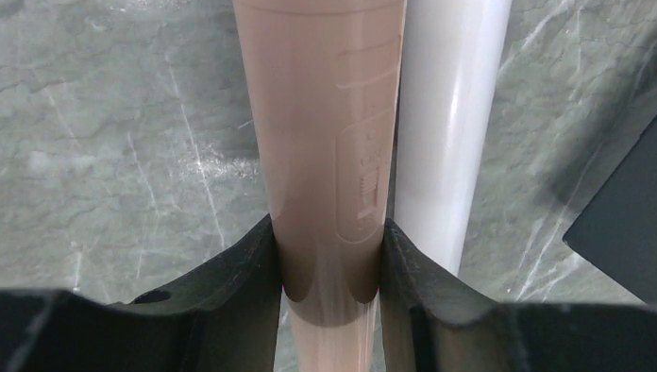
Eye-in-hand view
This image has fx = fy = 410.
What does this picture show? It shows a black gripper around a tan-pink tapered object, next to a white rod-like object on a grey marbled surface.
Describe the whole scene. A smooth, tapered tan-pink object sits between two black gripper fingers. A white, rod-like object lies right beside it on a grey marble-patterned surface. The corner of a dark, flat-sided object shows at the right edge.
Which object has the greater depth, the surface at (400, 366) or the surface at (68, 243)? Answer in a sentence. Seen from the camera, of the surface at (400, 366) and the surface at (68, 243) the further one is the surface at (68, 243).
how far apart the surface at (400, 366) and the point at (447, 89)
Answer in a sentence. The direct distance between the surface at (400, 366) and the point at (447, 89) works out to 8.8 centimetres.
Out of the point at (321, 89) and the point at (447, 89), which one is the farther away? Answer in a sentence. Of the point at (321, 89) and the point at (447, 89), the camera is farther from the point at (447, 89).
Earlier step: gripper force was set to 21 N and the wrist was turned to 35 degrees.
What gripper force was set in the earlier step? The gripper force was set to 21 N.
